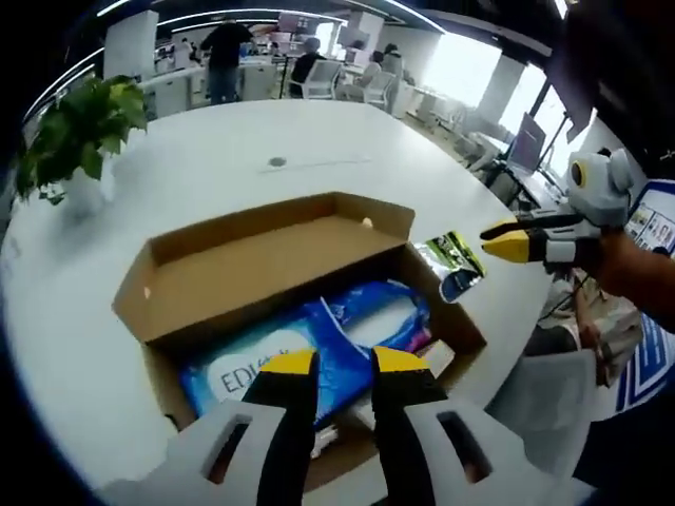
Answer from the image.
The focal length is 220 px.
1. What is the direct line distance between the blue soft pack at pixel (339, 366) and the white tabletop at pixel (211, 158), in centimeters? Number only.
50.3
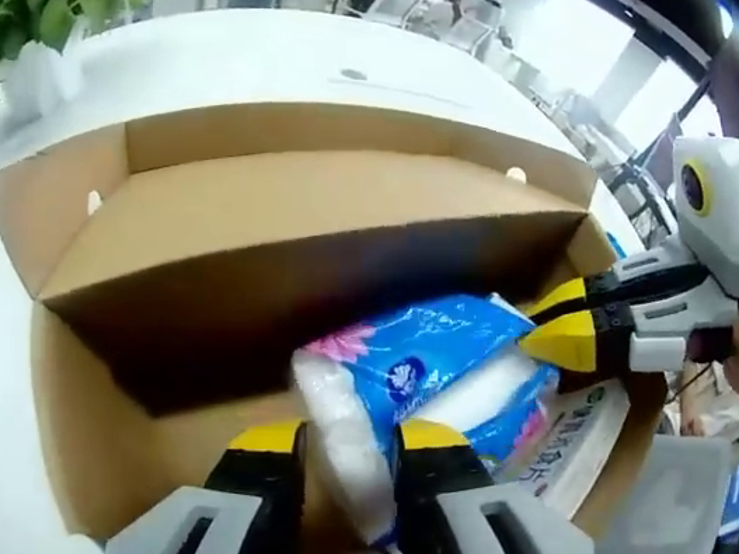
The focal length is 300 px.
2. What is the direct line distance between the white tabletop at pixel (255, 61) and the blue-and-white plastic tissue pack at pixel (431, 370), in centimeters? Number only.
44.0
